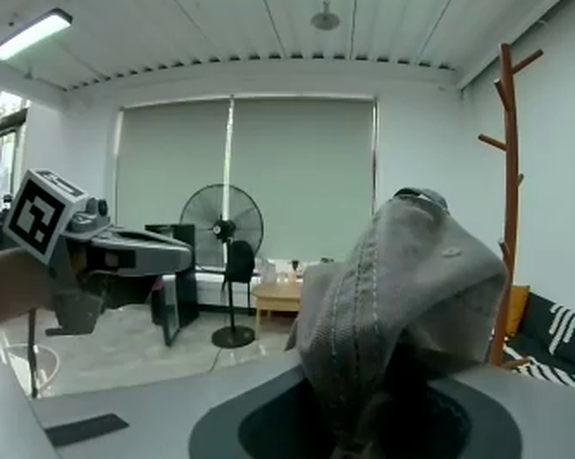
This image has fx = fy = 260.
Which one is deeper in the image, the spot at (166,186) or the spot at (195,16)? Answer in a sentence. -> Seen from the camera, of the spot at (195,16) and the spot at (166,186) the further one is the spot at (166,186).
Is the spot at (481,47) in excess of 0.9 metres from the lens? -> Yes.
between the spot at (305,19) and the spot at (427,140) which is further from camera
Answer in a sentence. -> Between the spot at (305,19) and the spot at (427,140), the more distant from the lens is the spot at (427,140).
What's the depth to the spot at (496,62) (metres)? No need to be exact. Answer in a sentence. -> The depth of the spot at (496,62) is 1.7 metres.
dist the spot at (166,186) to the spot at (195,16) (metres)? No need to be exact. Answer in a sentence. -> The direct distance between the spot at (166,186) and the spot at (195,16) works out to 2.1 metres.
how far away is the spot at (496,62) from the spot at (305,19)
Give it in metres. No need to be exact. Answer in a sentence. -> The spot at (305,19) and the spot at (496,62) are 1.9 metres apart.
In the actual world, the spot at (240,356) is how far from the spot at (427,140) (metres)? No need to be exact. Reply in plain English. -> Straight-line distance, the spot at (240,356) to the spot at (427,140): 2.9 metres.
